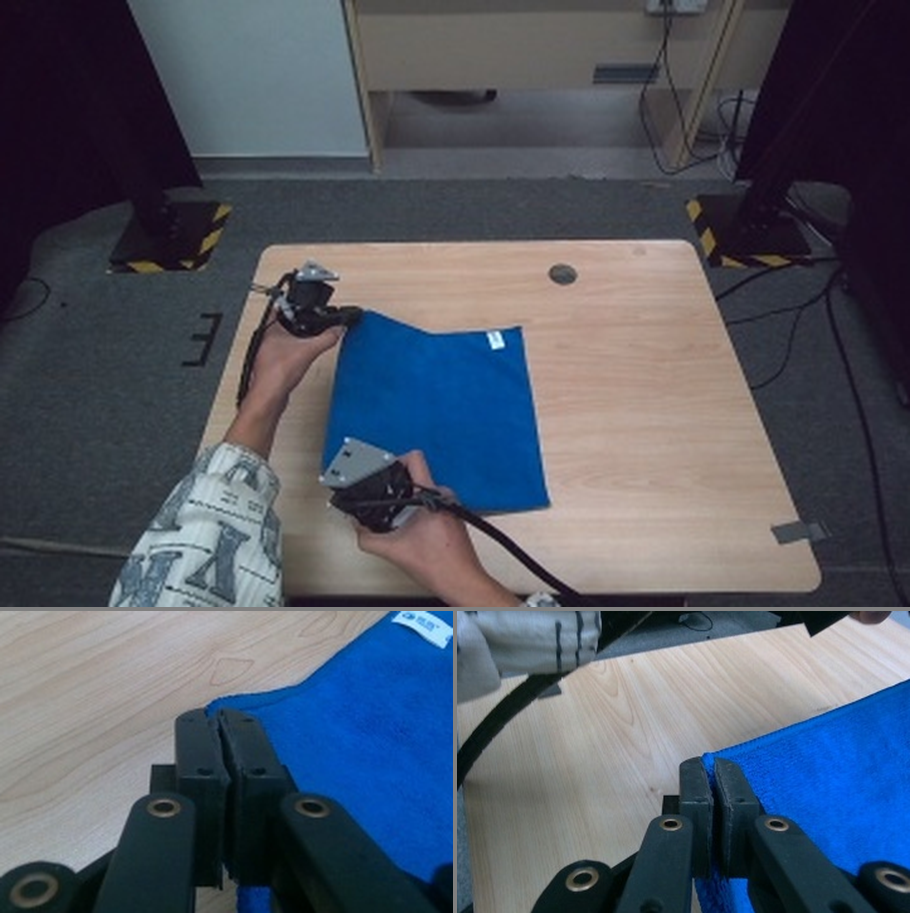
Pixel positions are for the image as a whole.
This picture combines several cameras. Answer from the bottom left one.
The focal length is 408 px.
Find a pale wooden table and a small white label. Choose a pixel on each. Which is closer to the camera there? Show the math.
Pale wooden table: pixel (8, 664), depth ≈ 22.6 cm
Small white label: pixel (424, 626), depth ≈ 25.7 cm
Depths: 22.6 < 25.7
Closer to the camera: pale wooden table
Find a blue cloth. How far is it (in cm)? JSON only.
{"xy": [431, 749], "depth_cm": 21.4}
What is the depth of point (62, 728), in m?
0.209
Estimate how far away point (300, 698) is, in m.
0.225
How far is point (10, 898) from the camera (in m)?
0.056
